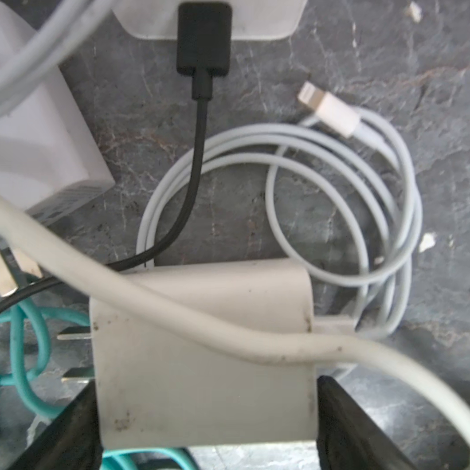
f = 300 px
* **the white plug seen at <190, 415> lateral offset:** left by 5 mm
